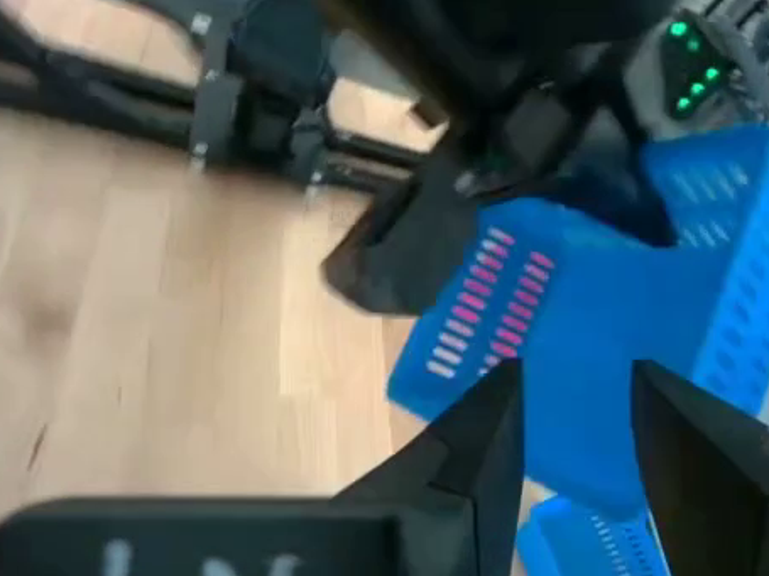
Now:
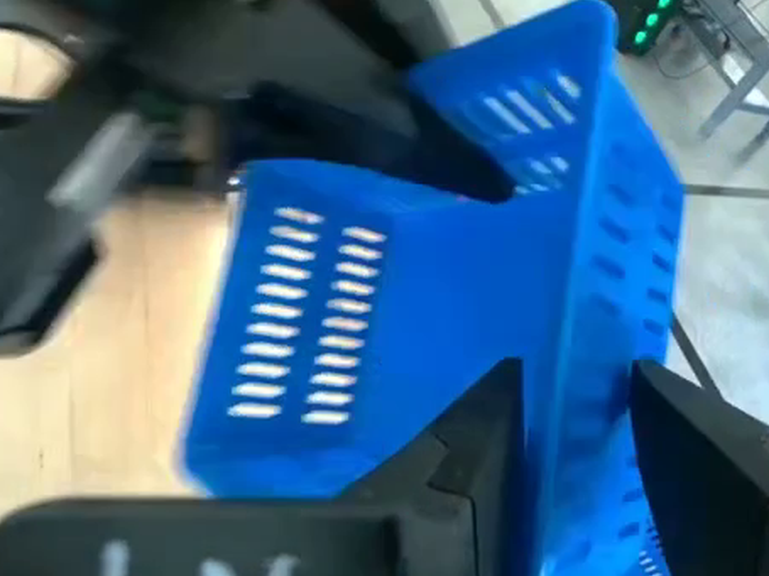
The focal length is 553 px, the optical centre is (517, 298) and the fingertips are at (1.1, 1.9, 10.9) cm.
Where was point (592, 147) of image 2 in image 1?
[750, 224]
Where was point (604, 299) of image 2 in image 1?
[725, 353]
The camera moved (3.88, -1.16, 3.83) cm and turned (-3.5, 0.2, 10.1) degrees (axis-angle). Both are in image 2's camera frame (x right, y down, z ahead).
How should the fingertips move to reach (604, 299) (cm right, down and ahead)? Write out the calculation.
Same point in image 1: (725, 353)
Lens distortion: small
Corrected for the turn = (725, 353) rotated by (3.5, -0.2, -10.1) degrees = (726, 282)
Shift in x = 726 − 604 = 122 px
Pixels from centre = 726 − 517 = 209 px
Depth = (focal length × move right − pixels from centre × move ahead) ÷ shift = (553 × 3.88 − 209 × 3.83) ÷ 122 = (2145.64 − 800.47) ÷ 122 = 1345.17 ÷ 122 = 11.0 cm
Right of the camera = (x − centre x) × depth ÷ focal length = (604 − 517) × 11.0 ÷ 553 = 1.7 cm
Down from the camera = (y − centre y) × depth ÷ focal length = (299 − 298) × 11.0 ÷ 553 = 0.0 cm
From the fingertips = (right, down, depth) − fingertips = (1.7, 0.0, 11.0) − (1.1, 1.9, 10.9) = (0.6, -1.9, 0.1) cm
If I closed now, would that point be between the fingertips? maybe
